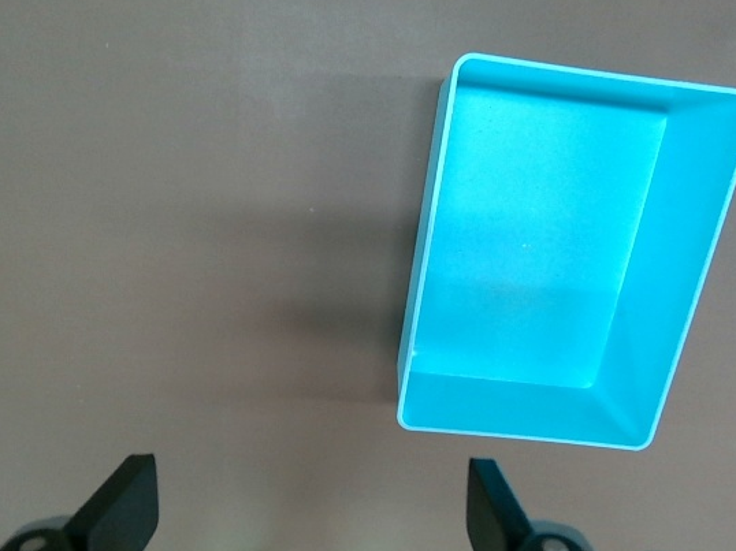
The TCP must translate sideways to align with the turquoise plastic bin at pixel x=577, y=187, by 23.6 cm right.
In the gripper's forward direction, the gap from the tips to the turquoise plastic bin at pixel x=577, y=187 measures 36.7 cm.
To face the turquoise plastic bin at pixel x=577, y=187 head-on, the arm should shift in its camera frame up.
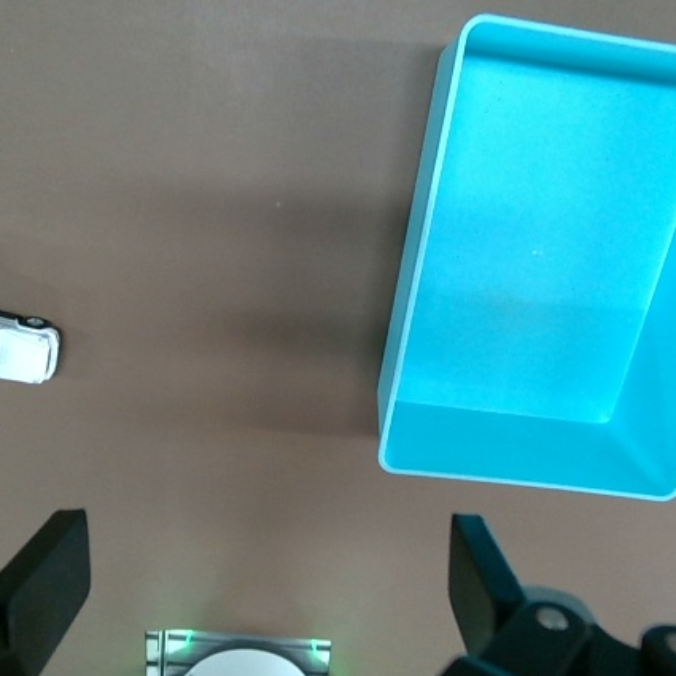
The TCP must translate sideways to align with the turquoise plastic bin at pixel x=609, y=180, by 25.1 cm right.
In the gripper's forward direction, the gap from the tips to the turquoise plastic bin at pixel x=609, y=180 measures 34.4 cm.
To face the turquoise plastic bin at pixel x=609, y=180 head-on, the arm should shift in its camera frame up.
